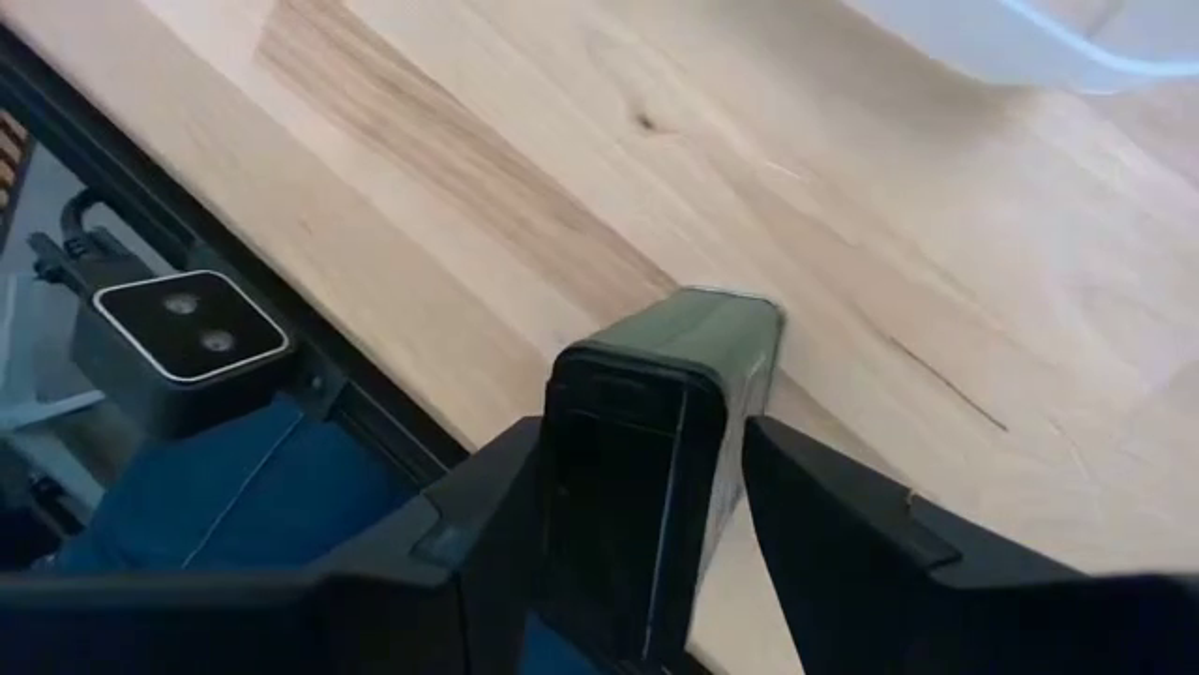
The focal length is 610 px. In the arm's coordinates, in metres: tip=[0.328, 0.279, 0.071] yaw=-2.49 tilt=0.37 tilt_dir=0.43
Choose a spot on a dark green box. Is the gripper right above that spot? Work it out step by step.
Dark green box: at (656, 450)
Going straight down, the gripper lands at: (657, 441)
Offset right in the picture ≈ 0.002 m
Offset up in the picture ≈ 0.001 m
Picture right, in the arm's axes = (cos(yaw), sin(yaw)) = (cos(-2.49), sin(-2.49)) = (-0.795, -0.606)
Picture up, in the arm's axes = (-sin(yaw), cos(yaw)) = (0.606, -0.795)
Move = offset right × picture right + offset up × picture up = 0.002 × (-0.795, -0.606) + 0.001 × (0.606, -0.795) = (-0.001, -0.002) m
Target = tip + move = (0.328, 0.279) + (-0.001, -0.002) = (0.327, 0.277) m
Length of the move = √((-0.001)² + (-0.002)²) = 0.002 m
Lined up (within 0.02 m)? 0.002 < 0.02, so yes
